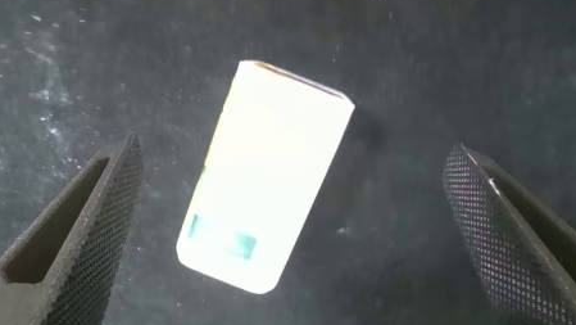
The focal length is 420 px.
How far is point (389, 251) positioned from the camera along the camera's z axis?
0.19 metres

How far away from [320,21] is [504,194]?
0.333 ft

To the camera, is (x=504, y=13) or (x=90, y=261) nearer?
(x=90, y=261)

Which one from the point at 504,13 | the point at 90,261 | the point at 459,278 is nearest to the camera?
the point at 90,261

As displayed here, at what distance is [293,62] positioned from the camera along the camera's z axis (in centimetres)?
17.5

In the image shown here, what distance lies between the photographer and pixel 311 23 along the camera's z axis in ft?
0.56

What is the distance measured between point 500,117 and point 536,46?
0.097 feet

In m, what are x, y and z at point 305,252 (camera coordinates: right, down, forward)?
(0.008, 0.042, 0.193)

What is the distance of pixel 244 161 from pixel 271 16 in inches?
2.58

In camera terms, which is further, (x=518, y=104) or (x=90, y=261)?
(x=518, y=104)

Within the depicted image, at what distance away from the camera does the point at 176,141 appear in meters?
0.18

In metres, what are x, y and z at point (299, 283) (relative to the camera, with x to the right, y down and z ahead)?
(0.005, 0.057, 0.196)

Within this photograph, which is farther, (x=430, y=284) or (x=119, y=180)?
(x=430, y=284)

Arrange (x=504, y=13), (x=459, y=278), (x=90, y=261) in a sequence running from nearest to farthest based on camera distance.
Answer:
(x=90, y=261) < (x=504, y=13) < (x=459, y=278)

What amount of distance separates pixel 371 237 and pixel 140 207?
0.11 meters

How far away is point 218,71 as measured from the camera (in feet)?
0.58

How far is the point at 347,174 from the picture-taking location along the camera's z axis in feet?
0.60

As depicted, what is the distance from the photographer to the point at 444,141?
7.09 inches

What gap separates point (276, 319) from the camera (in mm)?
201

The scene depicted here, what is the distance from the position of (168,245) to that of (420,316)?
123 mm

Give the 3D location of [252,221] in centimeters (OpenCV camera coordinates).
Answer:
(-1.3, 2.1, 15.1)

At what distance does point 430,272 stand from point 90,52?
0.18 metres

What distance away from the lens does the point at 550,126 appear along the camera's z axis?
0.18 meters
